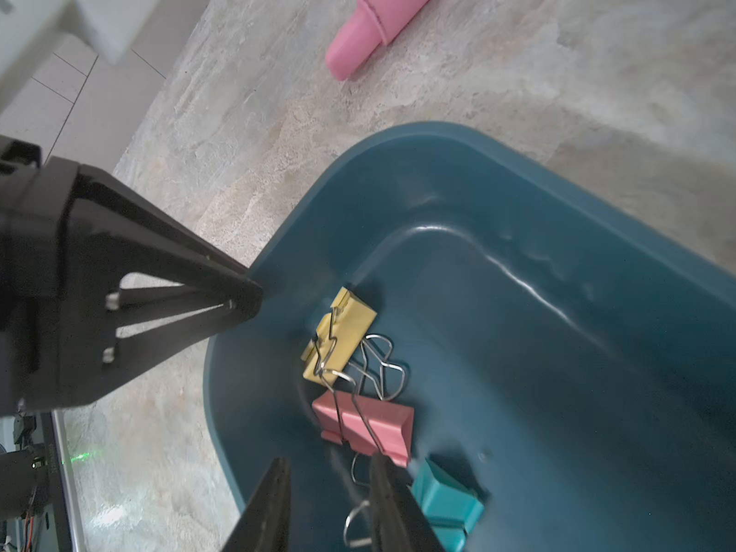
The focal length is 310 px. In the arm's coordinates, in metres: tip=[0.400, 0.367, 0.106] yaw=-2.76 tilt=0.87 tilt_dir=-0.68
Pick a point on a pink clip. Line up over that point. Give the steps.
Pink clip: at (390, 418)
Going straight down, the gripper lands at: (396, 440)
Gap right in the image ≈ -0.003 m
Gap up in the image ≈ 0.009 m
Image right, in the arm's axes = (cos(yaw), sin(yaw)) = (cos(-2.76), sin(-2.76)) = (-0.928, -0.372)
Image up, in the arm's axes = (-sin(yaw), cos(yaw)) = (0.372, -0.928)
Move = gap right × image right + gap up × image up = -0.003 × (-0.928, -0.372) + 0.009 × (0.372, -0.928) = (0.006, -0.007) m
New position = tip + move = (0.400, 0.367) + (0.006, -0.007) = (0.406, 0.360) m
Length of the move = √(0.006² + (-0.007)²) = 0.009 m
Lined up already (within 0.02 m)? 0.009 < 0.02, so yes
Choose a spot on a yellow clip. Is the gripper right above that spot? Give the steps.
Yellow clip: at (353, 315)
Going straight down, the gripper lands at: (396, 440)
Gap right in the image ≈ -0.021 m
Gap up in the image ≈ 0.057 m
Image right, in the arm's axes = (cos(yaw), sin(yaw)) = (cos(-2.76), sin(-2.76)) = (-0.928, -0.372)
Image up, in the arm's axes = (-sin(yaw), cos(yaw)) = (0.372, -0.928)
Move = gap right × image right + gap up × image up = -0.021 × (-0.928, -0.372) + 0.057 × (0.372, -0.928) = (0.041, -0.045) m
New position = tip + move = (0.400, 0.367) + (0.041, -0.045) = (0.441, 0.322) m
Length of the move = √(0.041² + (-0.045)²) = 0.061 m
Lined up (within 0.02 m)? 0.061 ≥ 0.02, so no
